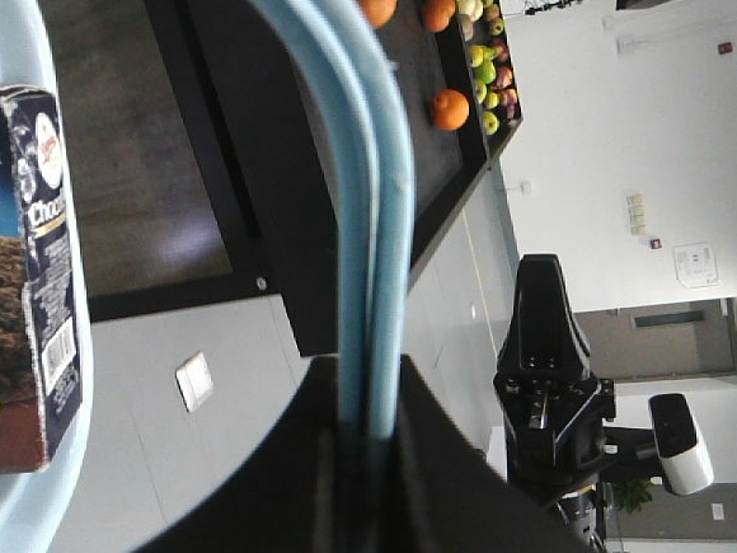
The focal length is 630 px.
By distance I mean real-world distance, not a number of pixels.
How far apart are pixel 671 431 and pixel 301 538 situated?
0.396m

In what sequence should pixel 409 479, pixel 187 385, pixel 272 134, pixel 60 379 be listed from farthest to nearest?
pixel 187 385 > pixel 272 134 > pixel 60 379 > pixel 409 479

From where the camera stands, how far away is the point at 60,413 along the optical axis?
8.28 inches

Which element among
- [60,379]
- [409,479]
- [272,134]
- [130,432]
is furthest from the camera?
[130,432]

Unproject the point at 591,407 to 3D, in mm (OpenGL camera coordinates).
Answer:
(128, -75, -369)

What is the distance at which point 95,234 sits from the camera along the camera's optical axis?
0.850 meters

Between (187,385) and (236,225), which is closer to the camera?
(236,225)

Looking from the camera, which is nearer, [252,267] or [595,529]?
[595,529]

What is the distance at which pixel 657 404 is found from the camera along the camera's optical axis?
1.389 ft

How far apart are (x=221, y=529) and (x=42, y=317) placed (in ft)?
0.514

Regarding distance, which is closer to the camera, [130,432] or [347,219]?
[347,219]

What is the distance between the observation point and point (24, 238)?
0.182 m

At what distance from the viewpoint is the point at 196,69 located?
684 mm

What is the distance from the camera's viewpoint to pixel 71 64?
0.768 m

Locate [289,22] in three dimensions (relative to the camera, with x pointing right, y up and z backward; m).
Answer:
(-0.011, 0.034, -0.083)

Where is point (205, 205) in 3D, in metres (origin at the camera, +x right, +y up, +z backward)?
(-0.206, 0.090, -0.789)

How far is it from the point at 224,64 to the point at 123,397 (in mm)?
965

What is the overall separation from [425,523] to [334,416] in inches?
1.06

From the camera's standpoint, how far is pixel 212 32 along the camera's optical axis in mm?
665

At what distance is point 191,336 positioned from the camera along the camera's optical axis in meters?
1.650

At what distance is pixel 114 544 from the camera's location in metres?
1.332

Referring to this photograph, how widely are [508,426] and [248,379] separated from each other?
5.124 ft

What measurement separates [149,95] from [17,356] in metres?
0.638
